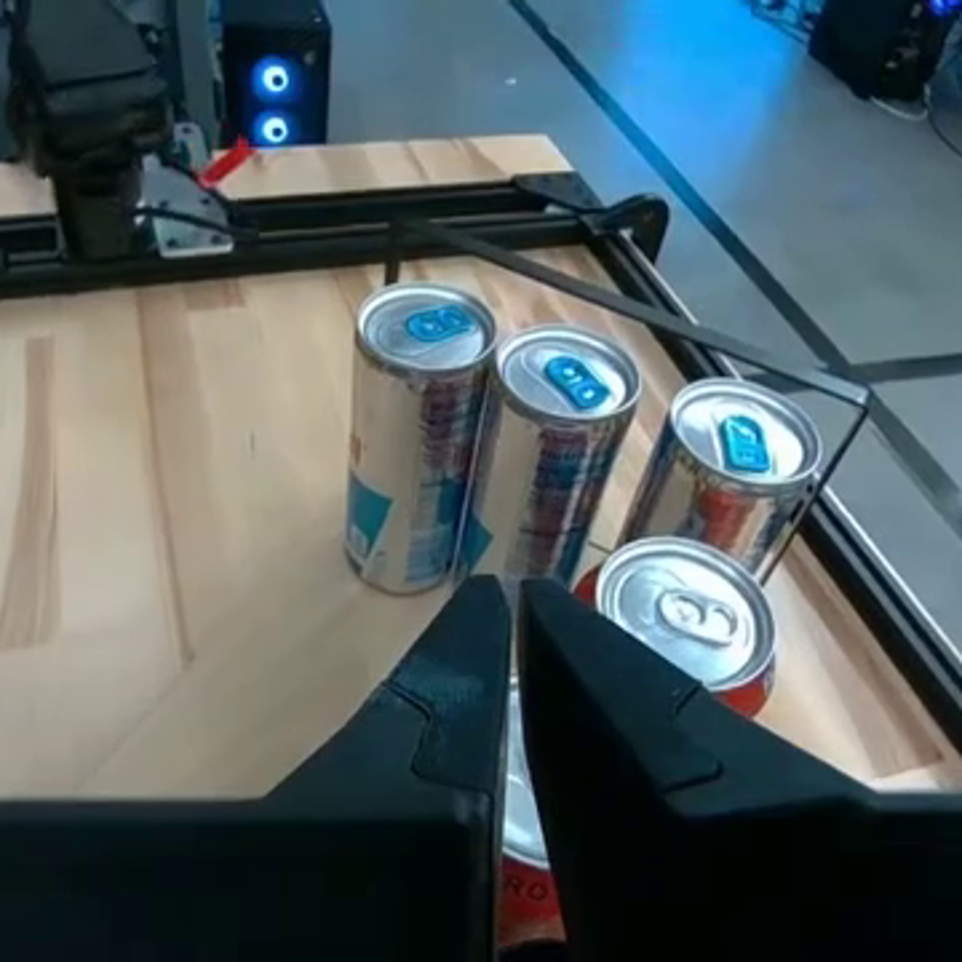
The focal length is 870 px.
Does moving the blue-and-silver can at pixel (426, 324) a short way to the right in the image take it farther from the red can at pixel (674, 589)? no
Suppose the photo fades out column by column, beginning on the left. Is the red can at pixel (674, 589) gone before the middle of the picture? no
Assuming grippers parked at each side edge of the image and the closer one picks things up, will the left gripper pick up the blue-topped can at pixel (733, 466)? no
